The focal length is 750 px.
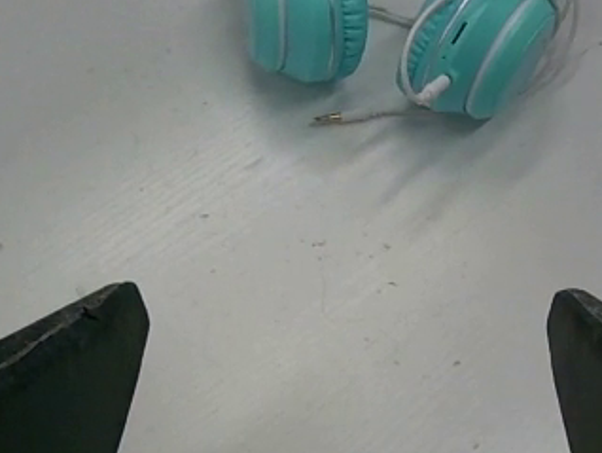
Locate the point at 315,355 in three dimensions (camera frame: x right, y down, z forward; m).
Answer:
(0.007, 0.059, 0.343)

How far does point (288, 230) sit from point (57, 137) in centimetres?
12.6

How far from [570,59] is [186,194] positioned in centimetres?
22.9

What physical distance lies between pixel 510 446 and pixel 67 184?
9.59 inches

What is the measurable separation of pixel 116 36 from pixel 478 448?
281 millimetres

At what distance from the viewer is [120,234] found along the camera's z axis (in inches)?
14.33

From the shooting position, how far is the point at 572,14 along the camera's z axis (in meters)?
0.427

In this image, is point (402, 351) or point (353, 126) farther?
point (353, 126)

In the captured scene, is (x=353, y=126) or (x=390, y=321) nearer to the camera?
(x=390, y=321)

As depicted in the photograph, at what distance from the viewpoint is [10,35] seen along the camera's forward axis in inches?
16.02

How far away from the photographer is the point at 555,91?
40.5 centimetres

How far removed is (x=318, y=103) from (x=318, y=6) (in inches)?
2.77

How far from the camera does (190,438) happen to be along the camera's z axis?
1.073ft

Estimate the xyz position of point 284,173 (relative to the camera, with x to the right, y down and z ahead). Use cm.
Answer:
(-0.7, -2.7, 38.0)

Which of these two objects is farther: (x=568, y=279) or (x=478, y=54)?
(x=568, y=279)

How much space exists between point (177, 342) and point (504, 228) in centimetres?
16.9

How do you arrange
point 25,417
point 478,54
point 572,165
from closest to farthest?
point 25,417
point 478,54
point 572,165

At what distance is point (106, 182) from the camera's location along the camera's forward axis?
1.229 ft

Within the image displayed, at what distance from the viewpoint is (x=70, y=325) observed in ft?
0.401

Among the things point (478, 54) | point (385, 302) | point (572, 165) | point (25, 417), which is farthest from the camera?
point (572, 165)

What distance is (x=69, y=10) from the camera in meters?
0.415

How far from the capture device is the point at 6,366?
10.3 centimetres

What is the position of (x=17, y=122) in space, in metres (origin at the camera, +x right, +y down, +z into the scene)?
(-0.141, -0.052, 0.386)
